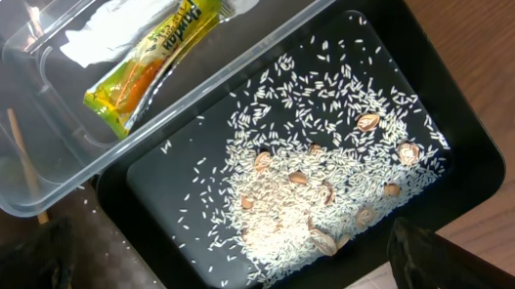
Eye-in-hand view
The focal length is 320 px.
Operator: Which is closer to the manipulator's fingertips, the snack wrapper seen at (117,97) or the black tray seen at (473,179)?
Robot: The snack wrapper
